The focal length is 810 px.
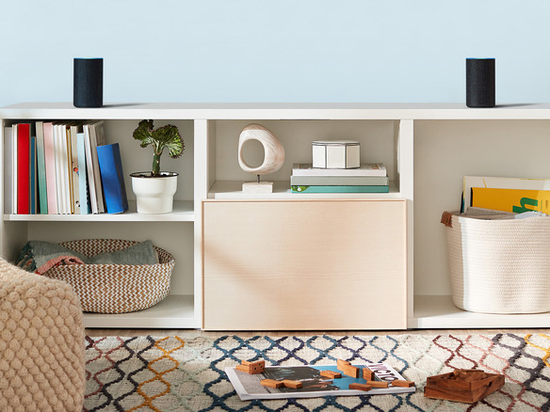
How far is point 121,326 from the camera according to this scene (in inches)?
92.6

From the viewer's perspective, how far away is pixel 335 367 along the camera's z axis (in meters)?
1.98

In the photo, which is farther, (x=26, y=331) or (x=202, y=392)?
(x=202, y=392)

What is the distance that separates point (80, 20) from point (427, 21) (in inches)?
43.5

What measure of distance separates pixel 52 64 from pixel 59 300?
1.33 m

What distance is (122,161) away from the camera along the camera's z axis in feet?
8.62

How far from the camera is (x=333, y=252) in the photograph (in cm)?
229

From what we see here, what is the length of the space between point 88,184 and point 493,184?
123cm

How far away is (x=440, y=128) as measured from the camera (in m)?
2.57

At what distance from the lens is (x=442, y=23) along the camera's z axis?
258 centimetres

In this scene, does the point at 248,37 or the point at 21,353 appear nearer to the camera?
the point at 21,353

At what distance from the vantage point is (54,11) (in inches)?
103

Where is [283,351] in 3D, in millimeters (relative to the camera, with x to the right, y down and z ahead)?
(21, 384, 2147)

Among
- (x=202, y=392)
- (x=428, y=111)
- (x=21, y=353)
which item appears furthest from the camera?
(x=428, y=111)

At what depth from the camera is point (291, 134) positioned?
260 centimetres

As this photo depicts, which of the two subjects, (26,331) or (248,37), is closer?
(26,331)

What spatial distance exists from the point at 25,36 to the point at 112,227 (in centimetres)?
67

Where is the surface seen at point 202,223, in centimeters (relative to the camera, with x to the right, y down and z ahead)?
(-21, 5, 230)

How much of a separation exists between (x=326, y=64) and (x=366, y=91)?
0.16 metres

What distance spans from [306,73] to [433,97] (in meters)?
0.42

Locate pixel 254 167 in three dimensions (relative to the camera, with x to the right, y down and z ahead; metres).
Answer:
(-0.06, -0.11, 2.37)

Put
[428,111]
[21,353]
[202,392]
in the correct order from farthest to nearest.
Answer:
[428,111]
[202,392]
[21,353]

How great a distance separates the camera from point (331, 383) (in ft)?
6.13
